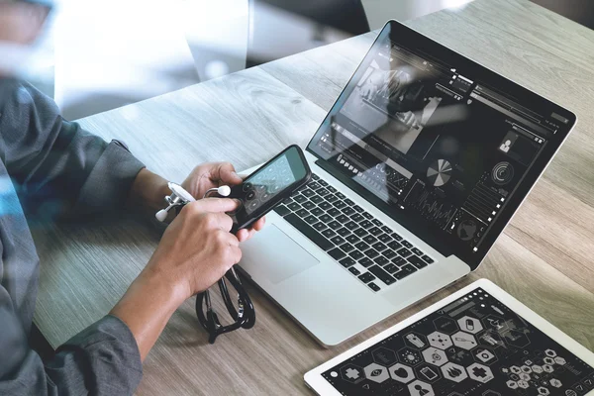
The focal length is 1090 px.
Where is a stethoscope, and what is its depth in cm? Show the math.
Location: (232, 275)
Opposite edges: (178, 184), (232, 331)
Span in the image = sqrt((232 - 178)^2 + (331 - 184)^2) = 157 px
Physical span ≈ 20.5 cm
Depth = focal length * physical span / span in the image = 1090 * 20.5 / 157 = 142.3 cm
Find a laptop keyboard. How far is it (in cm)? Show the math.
Location: (351, 236)
Opposite edges: (292, 196), (411, 273)
Span in the image = sqrt((411 - 292)^2 + (273 - 196)^2) = 142 px
Physical span ≈ 20.5 cm
Depth = focal length * physical span / span in the image = 1090 * 20.5 / 142 = 157.4 cm
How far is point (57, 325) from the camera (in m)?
1.428
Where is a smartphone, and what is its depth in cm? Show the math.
Location: (269, 186)
Opposite edges: (231, 230), (304, 155)
Span in the image = sqrt((304 - 231)^2 + (230 - 155)^2) = 105 px
Physical span ≈ 14.2 cm
Depth = focal length * physical span / span in the image = 1090 * 14.2 / 105 = 147.4 cm
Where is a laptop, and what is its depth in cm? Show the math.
Location: (403, 187)
Opposite edges: (287, 312), (504, 77)
Span in the image = sqrt((504 - 287)^2 + (312 - 77)^2) = 320 px
Physical span ≈ 46.0 cm
Depth = focal length * physical span / span in the image = 1090 * 46.0 / 320 = 156.7 cm
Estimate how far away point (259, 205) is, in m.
1.480
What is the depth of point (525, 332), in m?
1.457
